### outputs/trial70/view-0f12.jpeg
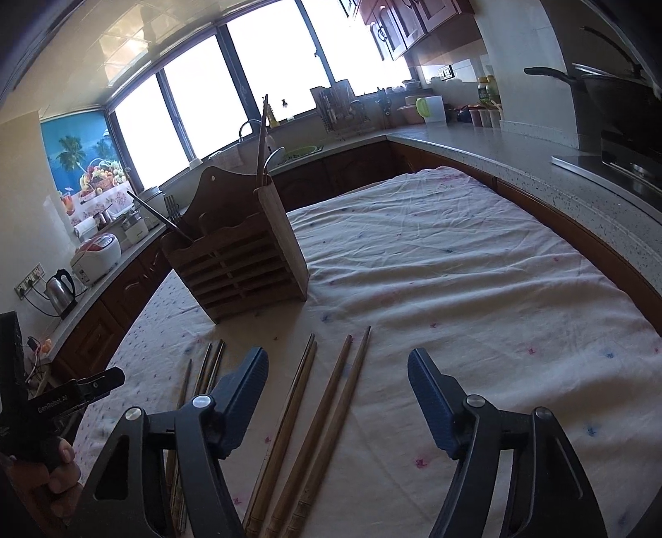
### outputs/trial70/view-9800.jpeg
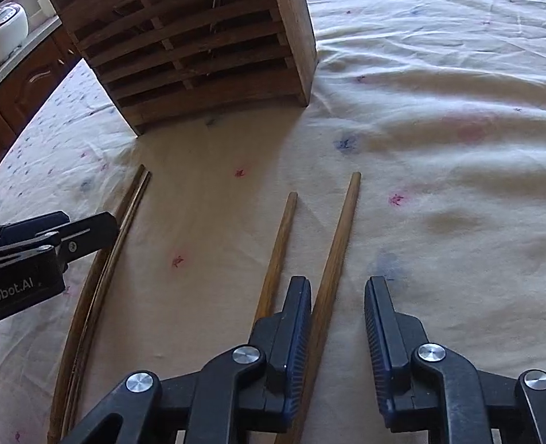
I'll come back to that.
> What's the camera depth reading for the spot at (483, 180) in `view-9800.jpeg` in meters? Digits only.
0.134
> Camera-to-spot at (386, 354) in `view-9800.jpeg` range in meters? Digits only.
0.078
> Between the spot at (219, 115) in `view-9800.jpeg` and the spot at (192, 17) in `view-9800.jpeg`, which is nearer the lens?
spot at (192, 17) in `view-9800.jpeg`
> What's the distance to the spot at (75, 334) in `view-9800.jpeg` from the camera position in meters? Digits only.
0.161
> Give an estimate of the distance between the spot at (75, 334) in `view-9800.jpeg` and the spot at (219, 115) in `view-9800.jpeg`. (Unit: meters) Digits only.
0.162
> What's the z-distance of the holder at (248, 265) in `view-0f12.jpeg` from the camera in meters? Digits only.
0.270
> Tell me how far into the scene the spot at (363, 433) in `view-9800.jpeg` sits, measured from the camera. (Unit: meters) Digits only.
0.098
